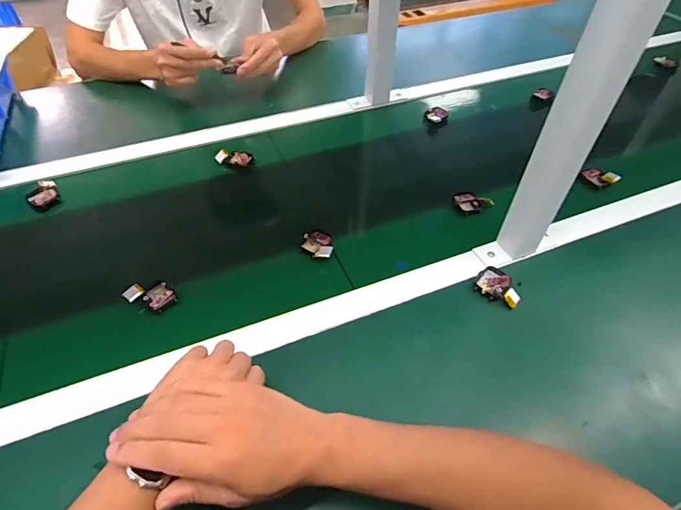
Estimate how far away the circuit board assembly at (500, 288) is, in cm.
55.1
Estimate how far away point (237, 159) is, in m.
0.72
